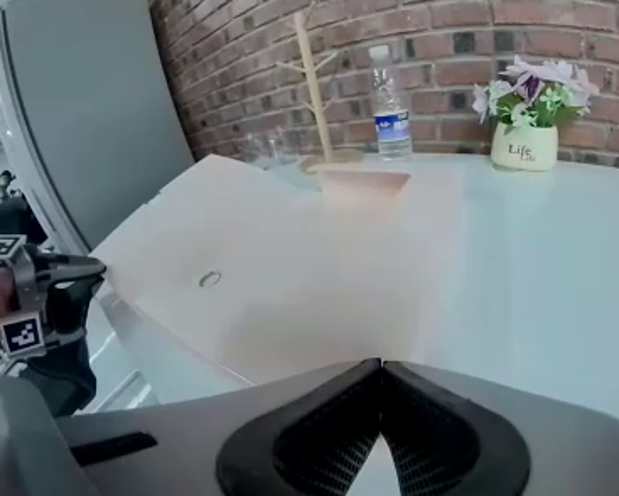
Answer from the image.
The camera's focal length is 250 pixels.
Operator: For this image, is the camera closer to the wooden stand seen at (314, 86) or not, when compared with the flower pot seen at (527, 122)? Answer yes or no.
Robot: no
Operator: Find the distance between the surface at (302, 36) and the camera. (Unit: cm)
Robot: 44.0 centimeters
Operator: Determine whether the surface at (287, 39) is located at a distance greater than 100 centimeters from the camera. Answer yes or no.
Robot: no
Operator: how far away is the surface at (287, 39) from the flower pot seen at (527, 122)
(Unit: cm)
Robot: 59.3 centimeters
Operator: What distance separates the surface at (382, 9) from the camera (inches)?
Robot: 15.2 inches
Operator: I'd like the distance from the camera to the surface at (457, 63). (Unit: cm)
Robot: 36.5 centimeters
